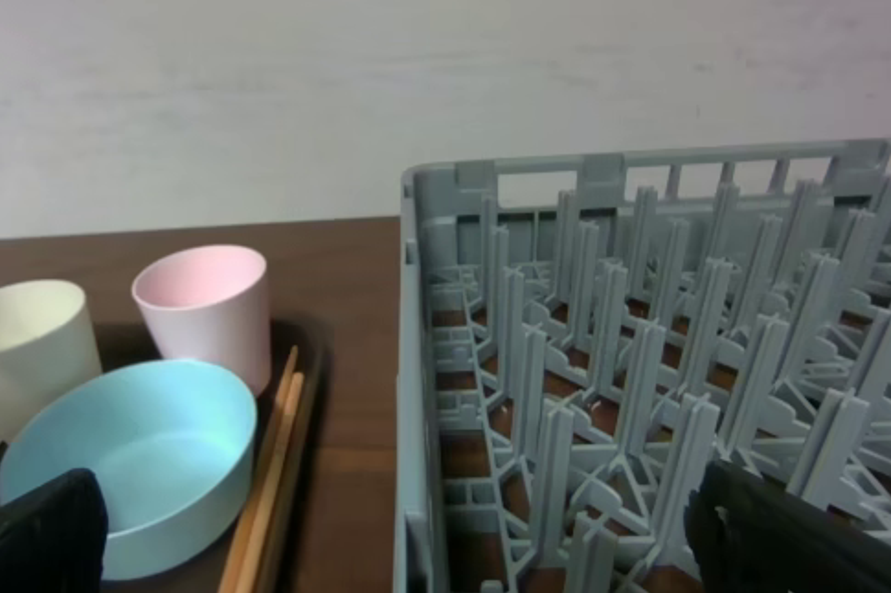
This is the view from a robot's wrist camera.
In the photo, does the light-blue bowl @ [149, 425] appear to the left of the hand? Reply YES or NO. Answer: YES.
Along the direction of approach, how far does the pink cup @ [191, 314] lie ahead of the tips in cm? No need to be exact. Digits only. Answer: 21
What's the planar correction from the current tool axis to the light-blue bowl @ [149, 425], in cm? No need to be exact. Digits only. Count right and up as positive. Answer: [-14, -13]
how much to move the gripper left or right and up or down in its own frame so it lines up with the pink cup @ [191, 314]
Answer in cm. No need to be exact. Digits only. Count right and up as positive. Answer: [-11, -7]
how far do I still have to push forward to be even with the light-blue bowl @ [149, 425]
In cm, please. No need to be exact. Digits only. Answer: 20
